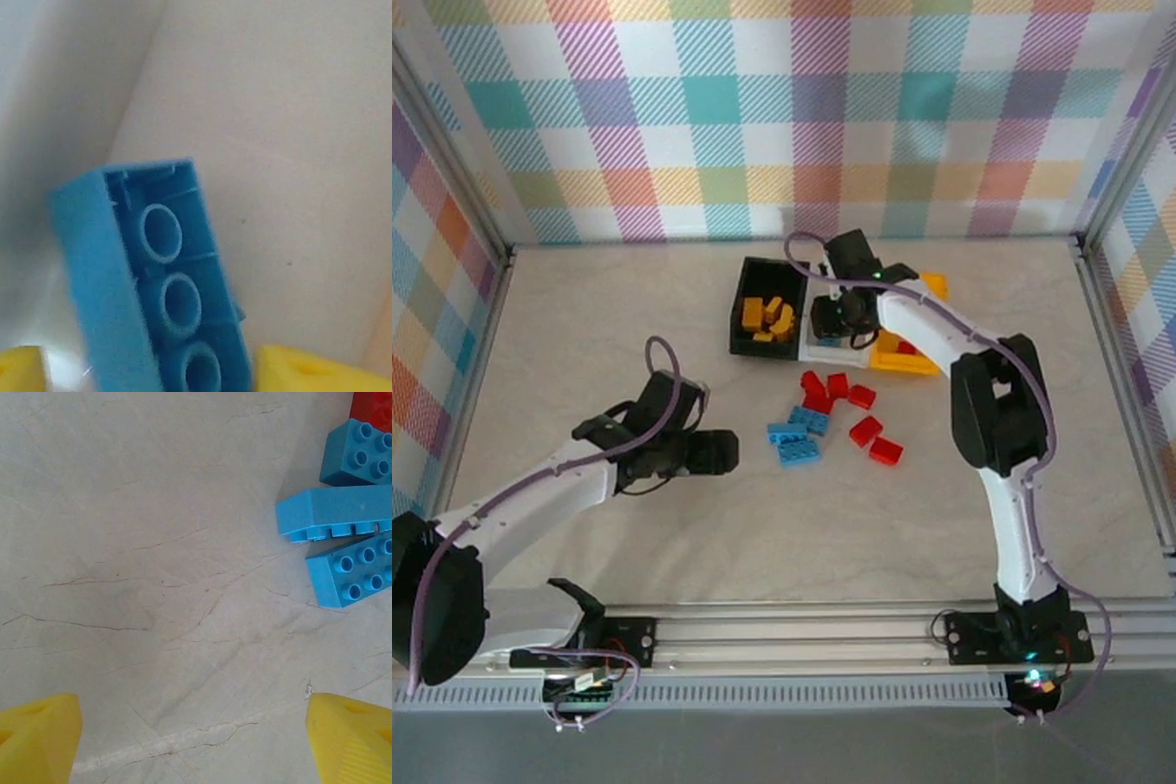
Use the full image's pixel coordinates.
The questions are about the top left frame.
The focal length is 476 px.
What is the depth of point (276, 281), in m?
0.152
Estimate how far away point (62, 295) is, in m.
0.161
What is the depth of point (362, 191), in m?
0.148
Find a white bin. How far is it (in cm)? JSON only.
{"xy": [291, 58], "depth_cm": 15.2}
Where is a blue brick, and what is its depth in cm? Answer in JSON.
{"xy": [152, 310], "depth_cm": 10.3}
